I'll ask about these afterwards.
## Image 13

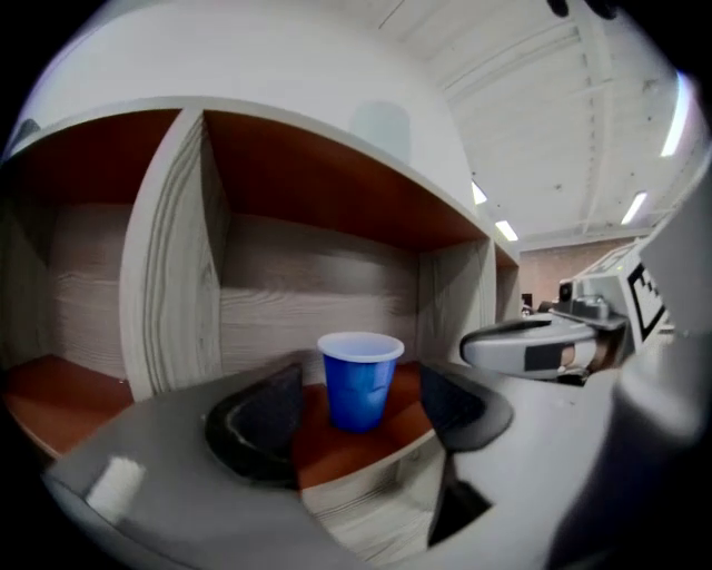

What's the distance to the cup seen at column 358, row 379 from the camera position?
11.1 cm
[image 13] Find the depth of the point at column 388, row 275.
26.2 cm
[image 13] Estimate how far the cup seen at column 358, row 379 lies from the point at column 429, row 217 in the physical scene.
16.5 cm
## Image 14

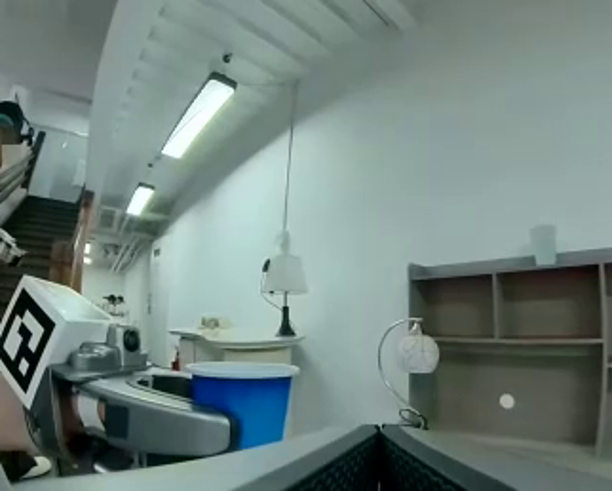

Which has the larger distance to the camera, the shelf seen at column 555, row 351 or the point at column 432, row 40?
the point at column 432, row 40
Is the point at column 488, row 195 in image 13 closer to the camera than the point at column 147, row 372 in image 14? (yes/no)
no
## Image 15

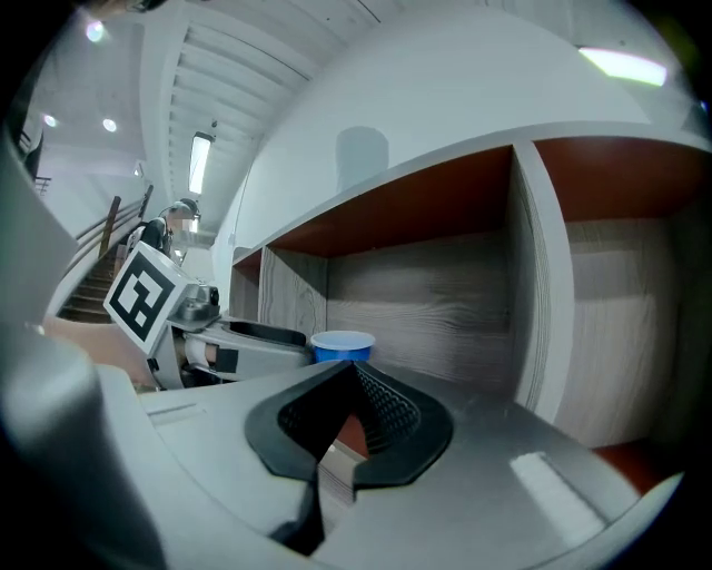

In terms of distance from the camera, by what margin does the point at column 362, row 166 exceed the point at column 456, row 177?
7.9 cm
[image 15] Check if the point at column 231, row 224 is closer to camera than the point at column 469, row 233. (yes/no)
no
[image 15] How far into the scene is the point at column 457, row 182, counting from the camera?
9.5 cm
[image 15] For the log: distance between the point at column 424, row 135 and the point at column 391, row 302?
28.6 cm
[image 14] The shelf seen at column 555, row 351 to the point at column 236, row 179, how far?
263.6 cm
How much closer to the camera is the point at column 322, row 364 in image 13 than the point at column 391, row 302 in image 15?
3.7 cm
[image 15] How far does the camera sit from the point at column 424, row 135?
21.9 cm
